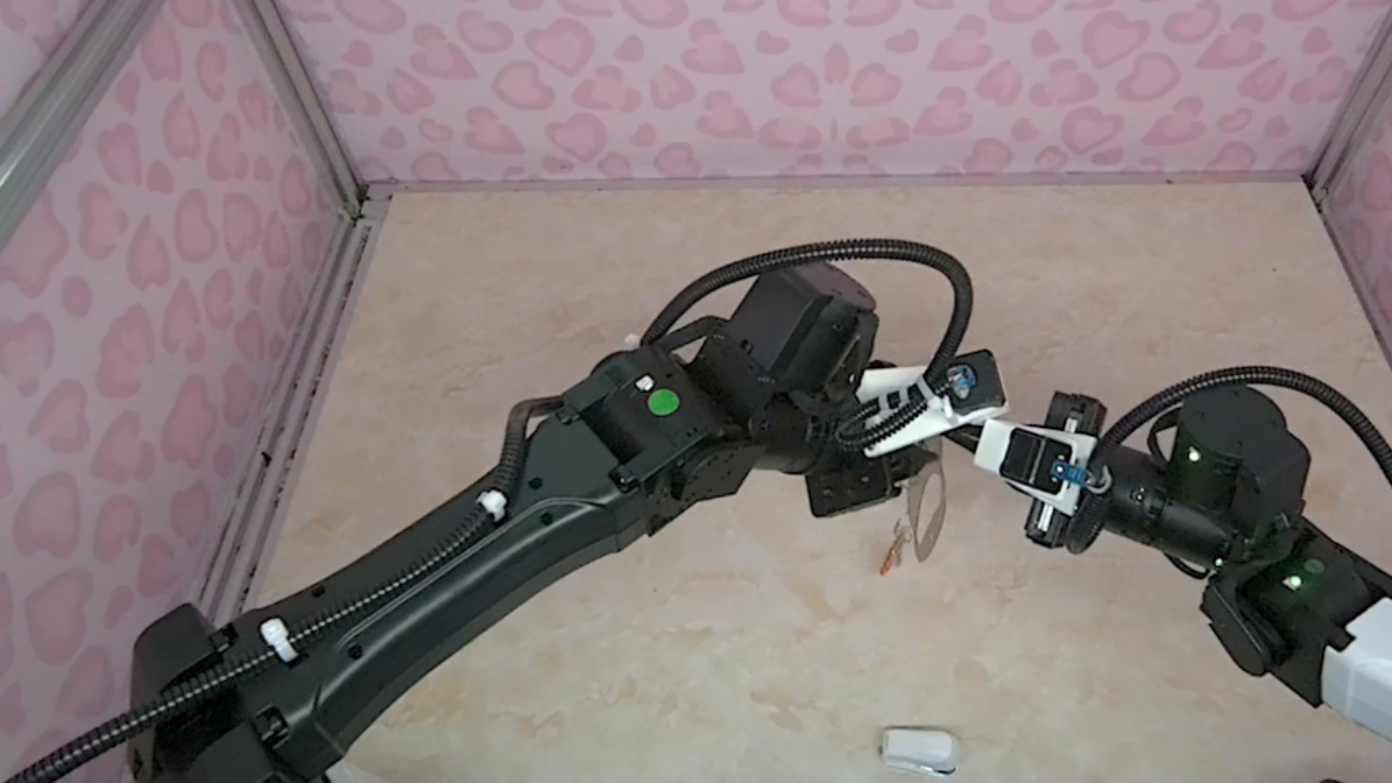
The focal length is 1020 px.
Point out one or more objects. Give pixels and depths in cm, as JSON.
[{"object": "small white plastic object", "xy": [910, 748], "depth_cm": 81.0}]
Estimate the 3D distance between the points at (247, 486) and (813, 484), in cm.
68.6
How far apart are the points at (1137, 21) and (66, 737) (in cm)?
106.2
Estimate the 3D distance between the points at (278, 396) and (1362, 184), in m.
1.255
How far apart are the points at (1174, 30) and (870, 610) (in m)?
0.687
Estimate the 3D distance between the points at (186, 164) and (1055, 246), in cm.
90.1
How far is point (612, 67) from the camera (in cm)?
113.5
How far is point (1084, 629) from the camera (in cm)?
88.9
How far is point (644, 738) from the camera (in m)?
0.837
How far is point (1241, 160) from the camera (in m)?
1.249
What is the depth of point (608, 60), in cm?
112.3
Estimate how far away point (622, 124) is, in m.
1.193
